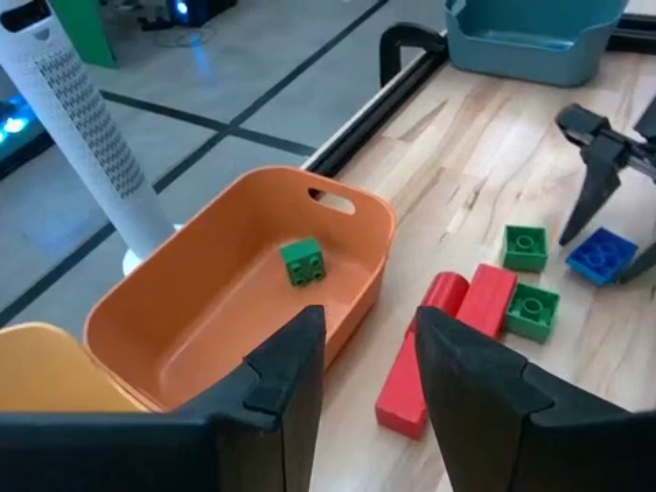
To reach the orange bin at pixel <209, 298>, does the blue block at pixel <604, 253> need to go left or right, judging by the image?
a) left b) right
a) left
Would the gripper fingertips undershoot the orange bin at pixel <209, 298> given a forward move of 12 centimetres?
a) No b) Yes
b) Yes
